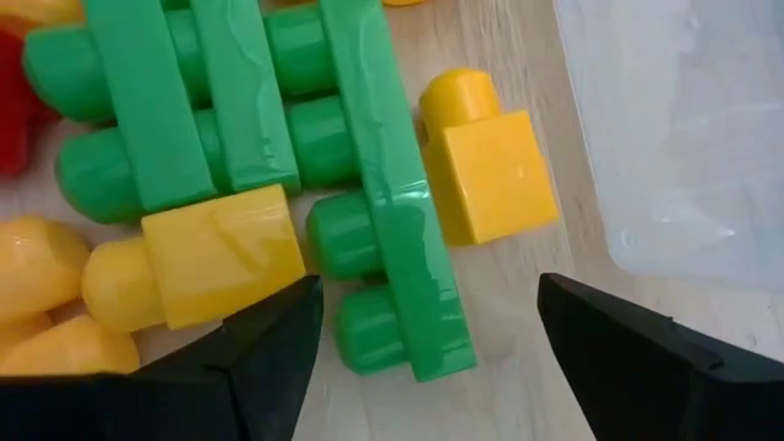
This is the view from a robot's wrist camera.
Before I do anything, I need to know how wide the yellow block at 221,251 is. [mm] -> Around 32 mm.
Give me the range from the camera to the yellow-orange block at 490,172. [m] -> Around 0.127 m.
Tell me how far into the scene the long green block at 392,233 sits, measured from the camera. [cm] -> Around 11.6 cm.
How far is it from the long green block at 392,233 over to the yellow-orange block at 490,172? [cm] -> Around 3.8 cm.
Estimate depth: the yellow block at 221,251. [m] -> Around 0.110 m.
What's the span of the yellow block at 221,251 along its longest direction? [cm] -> Around 6.0 cm.
